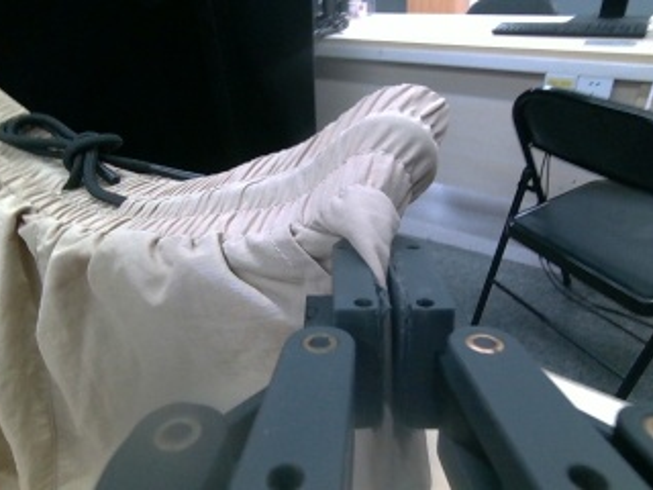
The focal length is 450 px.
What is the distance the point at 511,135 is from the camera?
1.460 metres

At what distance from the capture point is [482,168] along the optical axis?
1.580m

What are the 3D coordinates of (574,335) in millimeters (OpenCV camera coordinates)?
(762, 279, 1340)

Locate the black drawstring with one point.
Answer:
[68, 150]

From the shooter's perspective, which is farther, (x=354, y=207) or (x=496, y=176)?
(x=496, y=176)

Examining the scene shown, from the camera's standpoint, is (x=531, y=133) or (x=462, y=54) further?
(x=462, y=54)

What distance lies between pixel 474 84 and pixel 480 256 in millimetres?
660

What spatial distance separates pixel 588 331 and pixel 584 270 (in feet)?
1.635

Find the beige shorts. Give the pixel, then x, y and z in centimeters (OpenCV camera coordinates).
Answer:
[158, 286], at (-5.8, 1.4, 15.4)

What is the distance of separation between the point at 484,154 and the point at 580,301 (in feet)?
1.944

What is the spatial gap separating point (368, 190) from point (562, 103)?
3.020 feet

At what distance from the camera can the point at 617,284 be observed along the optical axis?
91.1 cm

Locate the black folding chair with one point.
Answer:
(629, 215)

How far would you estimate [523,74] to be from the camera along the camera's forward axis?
4.397 feet

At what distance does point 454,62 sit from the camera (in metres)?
1.427

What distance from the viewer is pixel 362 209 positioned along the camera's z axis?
0.364 feet

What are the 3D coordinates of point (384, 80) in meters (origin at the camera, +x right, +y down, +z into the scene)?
(0.215, -0.607, 1.630)

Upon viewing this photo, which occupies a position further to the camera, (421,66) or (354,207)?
(421,66)

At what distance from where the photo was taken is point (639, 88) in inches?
46.30

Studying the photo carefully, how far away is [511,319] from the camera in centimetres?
142.0
